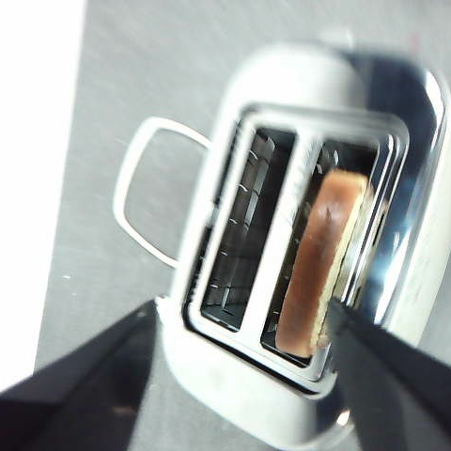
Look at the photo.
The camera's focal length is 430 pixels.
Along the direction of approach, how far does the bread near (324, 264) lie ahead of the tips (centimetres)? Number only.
9.6

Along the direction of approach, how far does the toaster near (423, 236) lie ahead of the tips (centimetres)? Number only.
12.5

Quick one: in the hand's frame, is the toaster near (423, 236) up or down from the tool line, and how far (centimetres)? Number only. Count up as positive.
-2.4

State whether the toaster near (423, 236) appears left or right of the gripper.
right

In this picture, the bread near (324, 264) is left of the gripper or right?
right

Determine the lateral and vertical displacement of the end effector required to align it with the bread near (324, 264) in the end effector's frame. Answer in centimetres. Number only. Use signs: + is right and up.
[4.5, -2.9]

